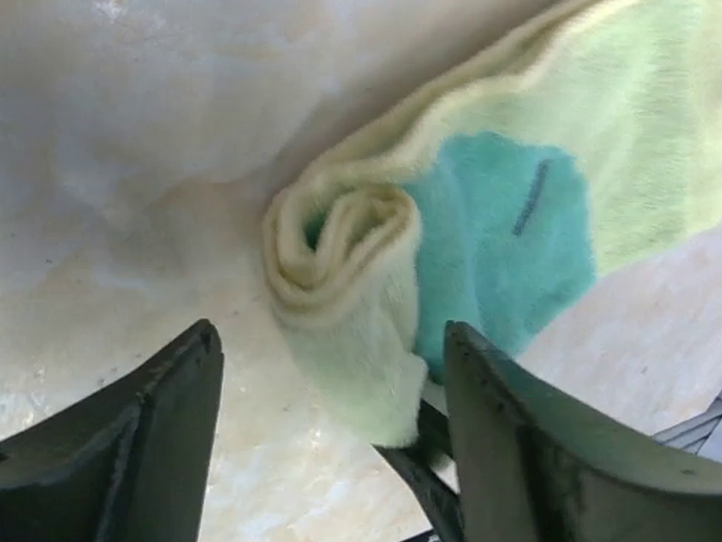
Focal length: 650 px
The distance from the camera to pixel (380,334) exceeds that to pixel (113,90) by 0.047 metres.
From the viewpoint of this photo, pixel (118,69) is 0.116 metres away.
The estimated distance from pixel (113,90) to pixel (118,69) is 0.004 metres.
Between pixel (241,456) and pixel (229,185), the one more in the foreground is pixel (229,185).
